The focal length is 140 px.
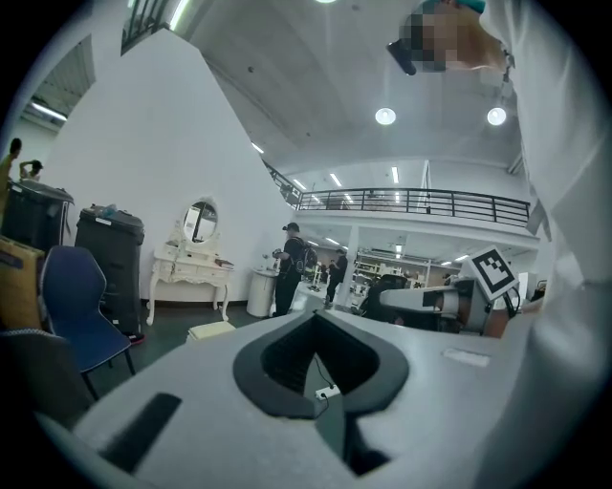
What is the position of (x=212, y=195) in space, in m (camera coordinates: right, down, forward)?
(-1.408, -0.655, 1.781)

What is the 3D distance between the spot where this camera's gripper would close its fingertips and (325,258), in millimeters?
6694

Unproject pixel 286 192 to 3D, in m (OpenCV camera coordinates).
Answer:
(-0.987, -1.946, 5.553)

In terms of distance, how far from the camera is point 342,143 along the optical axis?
4.85 meters

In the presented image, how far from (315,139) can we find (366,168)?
97.45 inches

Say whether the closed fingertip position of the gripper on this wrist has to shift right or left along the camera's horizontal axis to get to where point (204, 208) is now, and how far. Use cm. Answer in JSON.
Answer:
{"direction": "left", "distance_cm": 151.4}

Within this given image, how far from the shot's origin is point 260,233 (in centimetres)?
258.5

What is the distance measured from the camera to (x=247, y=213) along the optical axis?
2.31 metres

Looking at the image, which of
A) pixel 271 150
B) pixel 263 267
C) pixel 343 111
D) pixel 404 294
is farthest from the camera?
pixel 271 150

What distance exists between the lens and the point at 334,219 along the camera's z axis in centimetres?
469.2

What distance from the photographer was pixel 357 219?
166.97 inches

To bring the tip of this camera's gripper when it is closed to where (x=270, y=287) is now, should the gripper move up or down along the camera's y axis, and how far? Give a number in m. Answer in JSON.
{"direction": "down", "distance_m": 0.699}

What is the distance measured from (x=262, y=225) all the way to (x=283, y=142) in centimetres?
506.7

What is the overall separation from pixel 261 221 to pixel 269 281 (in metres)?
1.11

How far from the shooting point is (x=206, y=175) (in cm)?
164.5

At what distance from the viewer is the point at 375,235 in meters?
4.55

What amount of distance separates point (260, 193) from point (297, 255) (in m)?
1.34

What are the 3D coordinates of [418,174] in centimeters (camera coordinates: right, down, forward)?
(444.4, -276.7, 484.8)

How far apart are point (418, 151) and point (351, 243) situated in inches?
160.35

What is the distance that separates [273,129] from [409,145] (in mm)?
5268

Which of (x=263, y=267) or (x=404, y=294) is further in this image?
(x=263, y=267)

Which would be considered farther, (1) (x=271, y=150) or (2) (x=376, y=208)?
(1) (x=271, y=150)

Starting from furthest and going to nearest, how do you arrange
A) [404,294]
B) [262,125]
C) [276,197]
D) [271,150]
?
[271,150], [262,125], [276,197], [404,294]

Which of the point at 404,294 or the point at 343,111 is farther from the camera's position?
the point at 343,111

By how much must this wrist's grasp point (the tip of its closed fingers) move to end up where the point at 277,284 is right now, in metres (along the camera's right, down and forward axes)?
(-0.528, 0.626, 2.055)

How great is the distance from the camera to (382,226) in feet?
12.42

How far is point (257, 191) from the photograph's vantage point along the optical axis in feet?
7.93
